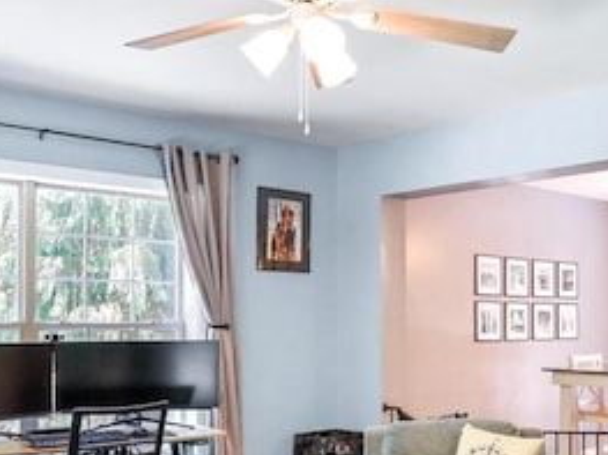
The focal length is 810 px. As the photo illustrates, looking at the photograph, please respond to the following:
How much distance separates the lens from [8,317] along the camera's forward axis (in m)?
4.55

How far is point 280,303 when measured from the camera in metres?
5.41

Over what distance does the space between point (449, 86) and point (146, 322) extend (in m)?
2.28

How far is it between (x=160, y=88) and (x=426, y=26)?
2109 millimetres

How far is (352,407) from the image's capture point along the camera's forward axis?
544 cm

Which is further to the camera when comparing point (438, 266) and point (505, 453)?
point (438, 266)

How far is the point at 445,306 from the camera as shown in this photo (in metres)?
6.47

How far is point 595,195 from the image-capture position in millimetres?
7815

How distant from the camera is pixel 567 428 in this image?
17.7 feet

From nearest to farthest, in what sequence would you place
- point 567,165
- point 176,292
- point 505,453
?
point 505,453 < point 567,165 < point 176,292

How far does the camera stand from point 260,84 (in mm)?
4223

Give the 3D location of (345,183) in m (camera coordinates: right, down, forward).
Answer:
(0.30, -0.29, 5.69)

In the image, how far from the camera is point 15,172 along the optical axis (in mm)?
4539

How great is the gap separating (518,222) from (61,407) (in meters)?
4.43

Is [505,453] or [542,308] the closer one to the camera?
[505,453]

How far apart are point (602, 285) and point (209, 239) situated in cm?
477

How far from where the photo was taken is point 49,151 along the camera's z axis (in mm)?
4653

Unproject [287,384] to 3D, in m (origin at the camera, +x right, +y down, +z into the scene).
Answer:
(-0.10, 1.06, 5.38)

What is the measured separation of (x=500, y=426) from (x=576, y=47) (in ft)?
5.85

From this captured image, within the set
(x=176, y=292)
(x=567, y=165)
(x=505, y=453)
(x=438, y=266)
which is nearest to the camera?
(x=505, y=453)

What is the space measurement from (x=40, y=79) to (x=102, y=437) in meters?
1.80

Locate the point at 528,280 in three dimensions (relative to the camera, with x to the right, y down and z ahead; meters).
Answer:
(2.04, 0.48, 7.20)

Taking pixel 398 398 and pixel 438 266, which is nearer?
pixel 398 398
